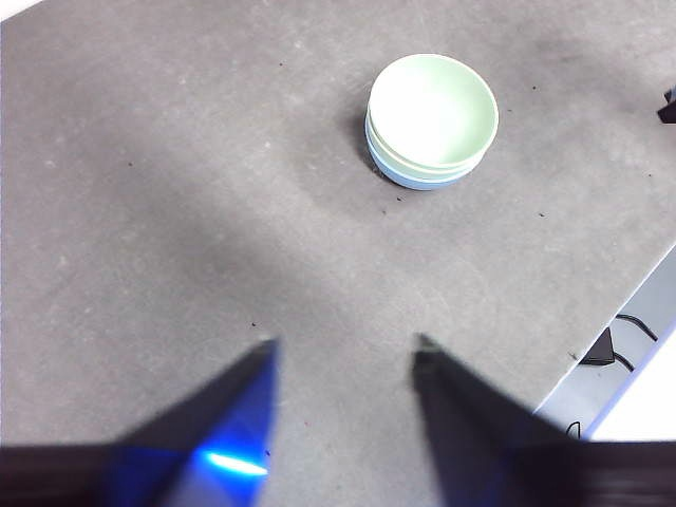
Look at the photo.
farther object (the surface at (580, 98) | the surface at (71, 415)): The surface at (580, 98)
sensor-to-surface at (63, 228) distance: 0.523 m
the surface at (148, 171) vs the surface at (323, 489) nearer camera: The surface at (323, 489)
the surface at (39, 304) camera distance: 0.490 m
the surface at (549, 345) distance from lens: 0.505 m
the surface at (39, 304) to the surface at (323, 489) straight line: 0.338 m
